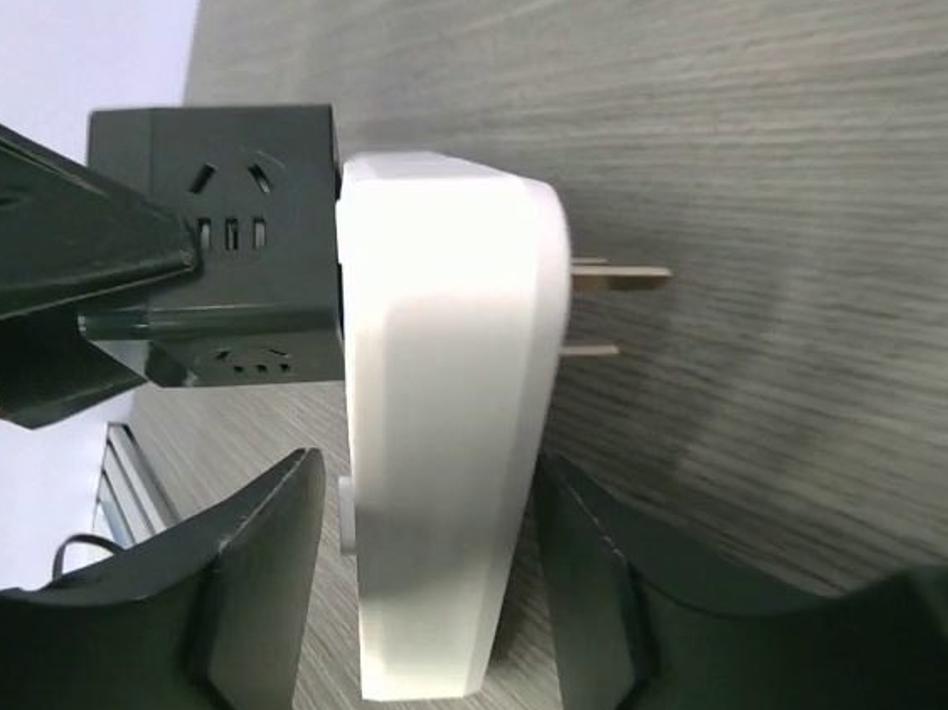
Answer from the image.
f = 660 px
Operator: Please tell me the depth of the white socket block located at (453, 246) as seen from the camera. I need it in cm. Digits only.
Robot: 9.5
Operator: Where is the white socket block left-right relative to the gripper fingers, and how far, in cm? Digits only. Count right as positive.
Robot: +0.5
